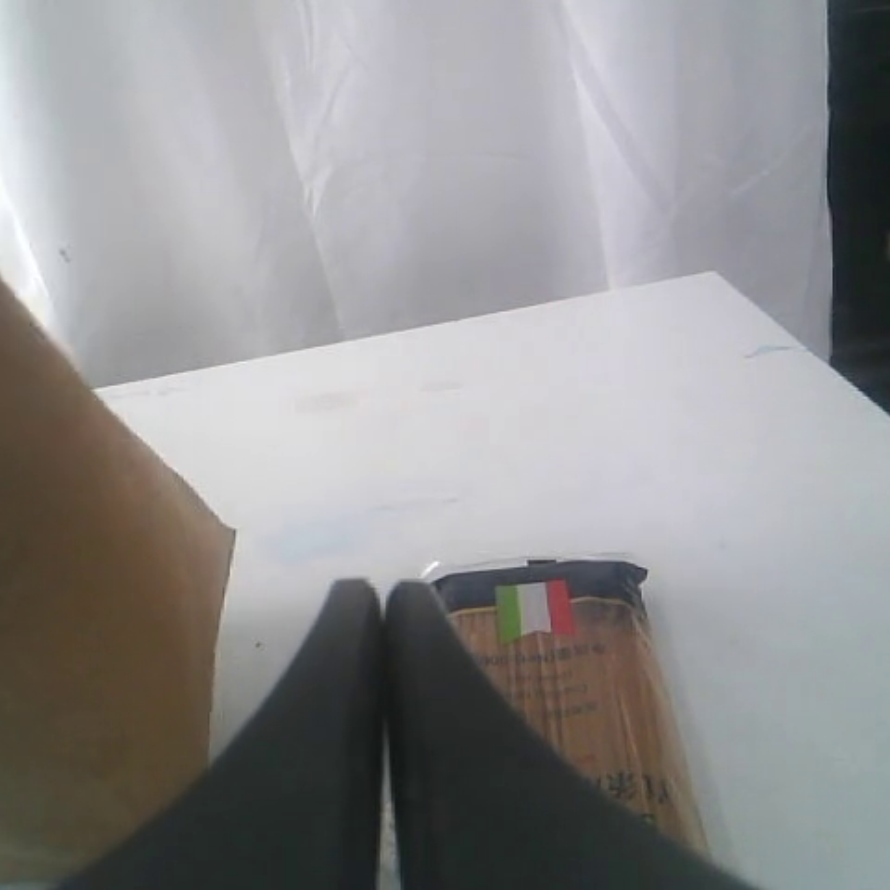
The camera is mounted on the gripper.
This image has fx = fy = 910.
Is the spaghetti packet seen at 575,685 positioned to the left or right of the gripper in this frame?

Right

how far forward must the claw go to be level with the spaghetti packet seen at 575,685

Approximately 16 cm

